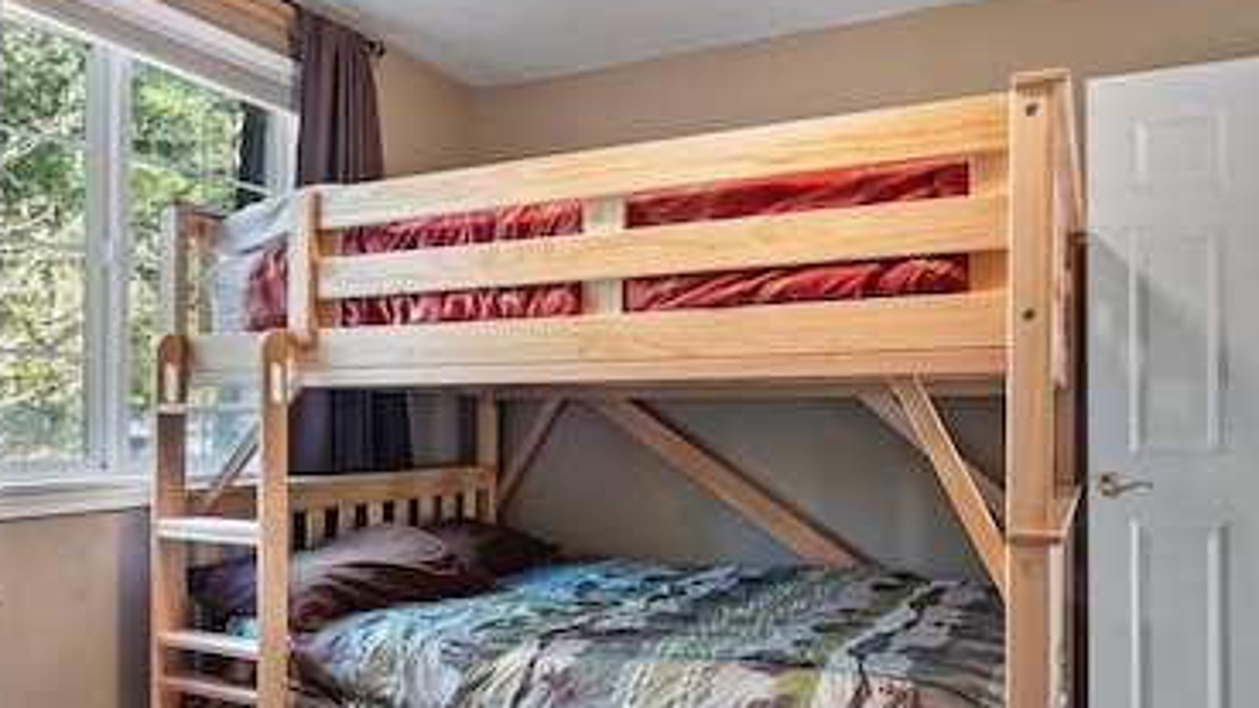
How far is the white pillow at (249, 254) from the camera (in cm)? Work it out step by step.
Endpoints: (255, 202), (239, 330)
Real size: about 31.9 cm
Size in the image = sqrt((255 - 239)^2 + (330 - 202)^2) = 129 px
Focal length: about 1000 px
Depth = focal length * real size / size in the image = 1000 * 31.9 / 129 = 247.3 cm
